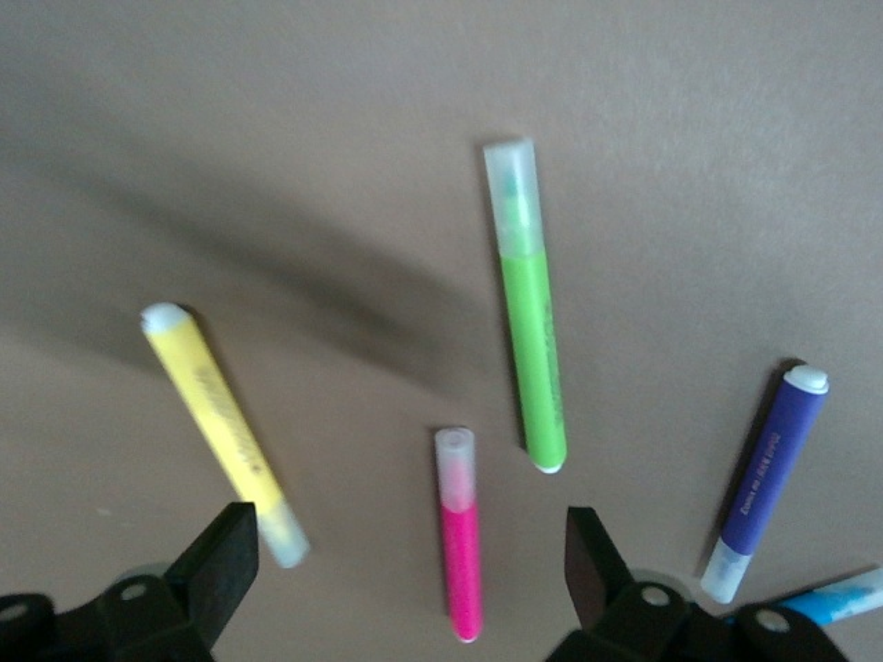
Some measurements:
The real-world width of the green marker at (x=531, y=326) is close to 0.6in.
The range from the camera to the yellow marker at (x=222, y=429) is 8.1in.
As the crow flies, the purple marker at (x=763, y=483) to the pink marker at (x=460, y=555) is 5.3in.
